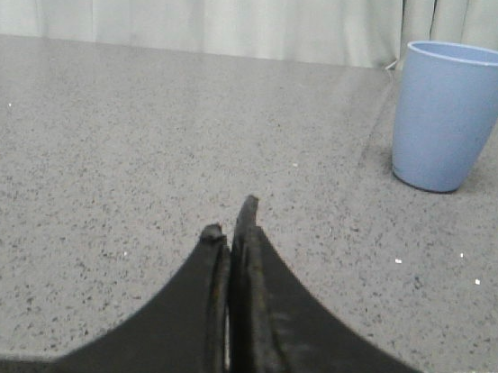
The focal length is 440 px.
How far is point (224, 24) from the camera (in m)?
0.761
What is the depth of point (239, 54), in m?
0.781
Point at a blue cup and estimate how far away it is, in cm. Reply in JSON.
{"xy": [456, 86], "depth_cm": 31.0}
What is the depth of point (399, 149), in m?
0.364
